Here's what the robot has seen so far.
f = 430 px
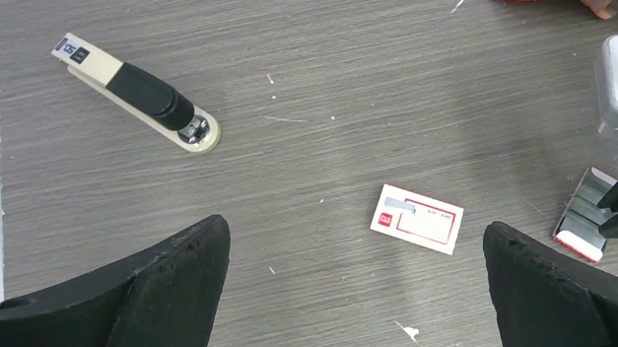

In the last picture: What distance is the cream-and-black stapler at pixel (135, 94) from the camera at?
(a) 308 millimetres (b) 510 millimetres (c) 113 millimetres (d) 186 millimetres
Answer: a
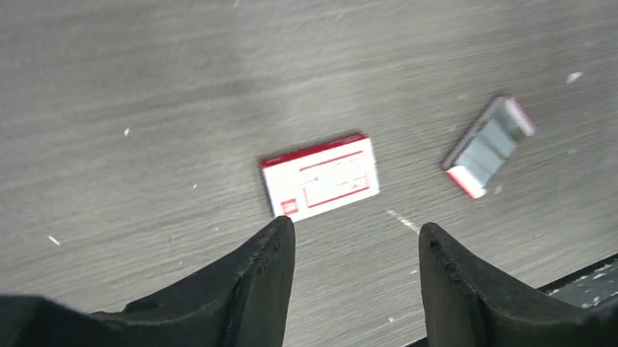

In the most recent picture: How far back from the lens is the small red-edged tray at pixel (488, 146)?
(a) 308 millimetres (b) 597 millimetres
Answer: a
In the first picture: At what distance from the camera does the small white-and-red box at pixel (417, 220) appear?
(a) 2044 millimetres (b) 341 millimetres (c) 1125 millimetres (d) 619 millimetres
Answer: b
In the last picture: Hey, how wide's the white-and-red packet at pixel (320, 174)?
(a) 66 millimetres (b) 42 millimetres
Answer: b
